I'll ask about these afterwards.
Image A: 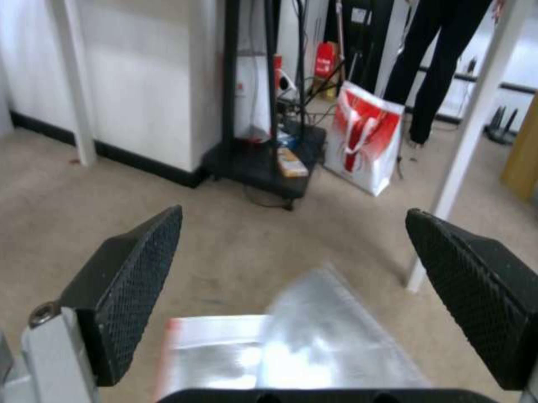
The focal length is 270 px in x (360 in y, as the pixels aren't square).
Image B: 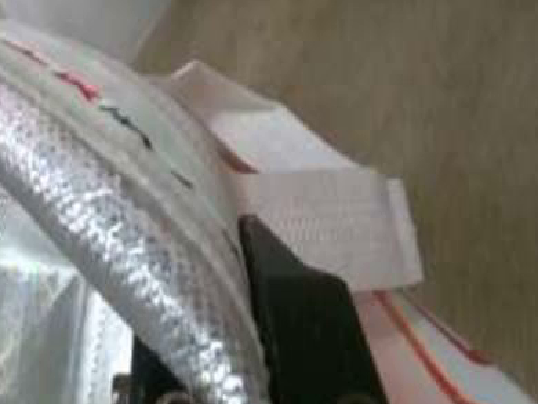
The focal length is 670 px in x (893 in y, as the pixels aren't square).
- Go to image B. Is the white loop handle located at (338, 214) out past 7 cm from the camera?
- yep
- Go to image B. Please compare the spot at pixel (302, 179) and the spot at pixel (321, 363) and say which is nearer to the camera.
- the spot at pixel (321, 363)
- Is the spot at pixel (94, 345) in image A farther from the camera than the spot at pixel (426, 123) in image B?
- nope
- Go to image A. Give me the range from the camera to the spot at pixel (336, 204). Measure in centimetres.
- 109 cm
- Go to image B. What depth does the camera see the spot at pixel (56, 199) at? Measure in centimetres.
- 11 cm
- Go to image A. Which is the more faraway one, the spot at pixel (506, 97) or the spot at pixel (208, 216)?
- the spot at pixel (506, 97)
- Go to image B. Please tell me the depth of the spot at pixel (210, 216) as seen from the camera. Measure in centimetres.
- 12 cm
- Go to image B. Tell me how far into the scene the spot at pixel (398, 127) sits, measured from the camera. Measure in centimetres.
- 90 cm
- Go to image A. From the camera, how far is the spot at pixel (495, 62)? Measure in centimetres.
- 54 cm
